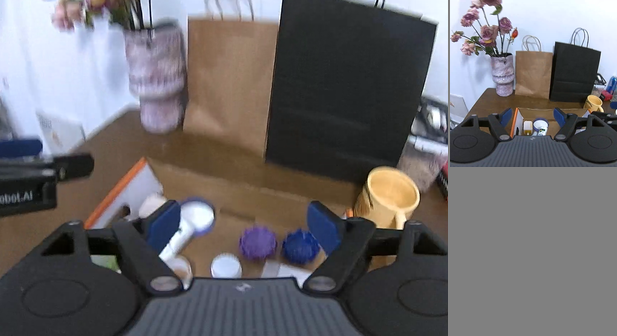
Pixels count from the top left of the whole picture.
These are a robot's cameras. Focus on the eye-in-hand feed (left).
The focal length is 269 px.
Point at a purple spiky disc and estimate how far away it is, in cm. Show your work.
Pixel: (257, 242)
Endpoints: (238, 242), (277, 244)
Apparent size = sqrt((277 - 238)^2 + (244 - 242)^2) = 39 px
Real size: about 5.4 cm
Depth = focal length * real size / apparent size = 269 * 5.4 / 39 = 37.2 cm
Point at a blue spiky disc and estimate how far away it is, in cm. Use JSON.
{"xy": [300, 247], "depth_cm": 35.6}
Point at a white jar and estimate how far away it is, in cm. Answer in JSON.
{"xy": [226, 266], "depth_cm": 32.9}
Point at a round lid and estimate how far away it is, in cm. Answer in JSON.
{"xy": [196, 216], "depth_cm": 40.9}
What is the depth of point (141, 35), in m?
0.478
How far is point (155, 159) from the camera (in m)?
0.540
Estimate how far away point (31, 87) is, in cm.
96.7
